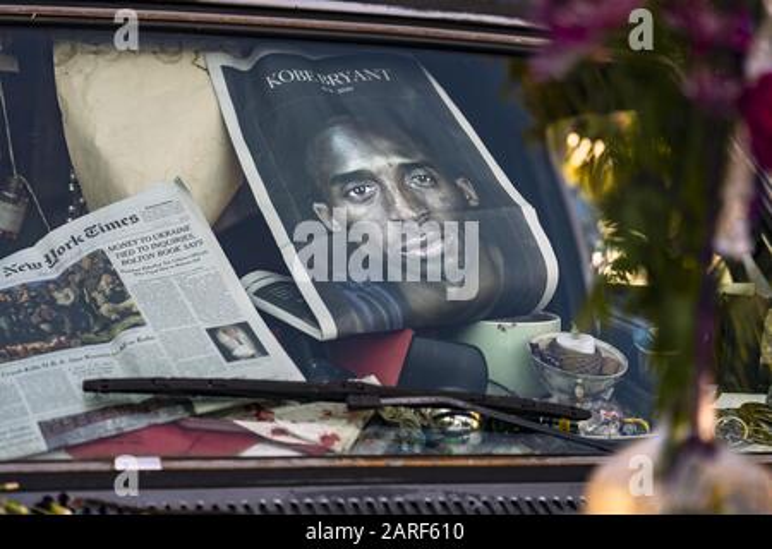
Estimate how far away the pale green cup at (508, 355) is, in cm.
306.4
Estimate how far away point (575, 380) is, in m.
3.057
